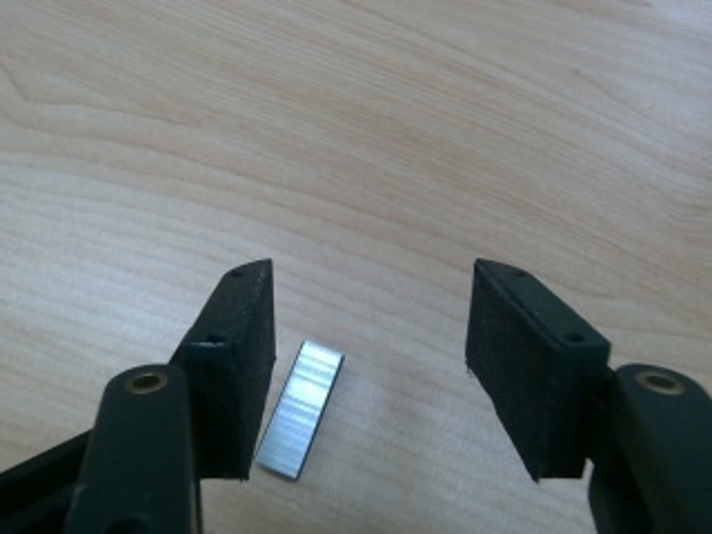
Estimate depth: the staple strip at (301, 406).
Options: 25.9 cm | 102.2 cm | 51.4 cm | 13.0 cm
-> 13.0 cm
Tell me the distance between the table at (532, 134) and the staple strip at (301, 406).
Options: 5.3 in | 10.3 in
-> 5.3 in
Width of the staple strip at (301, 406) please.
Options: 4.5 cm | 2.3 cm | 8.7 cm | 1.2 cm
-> 1.2 cm
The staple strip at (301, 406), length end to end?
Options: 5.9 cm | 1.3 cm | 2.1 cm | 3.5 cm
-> 3.5 cm
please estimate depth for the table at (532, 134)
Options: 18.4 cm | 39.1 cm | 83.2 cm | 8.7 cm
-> 18.4 cm
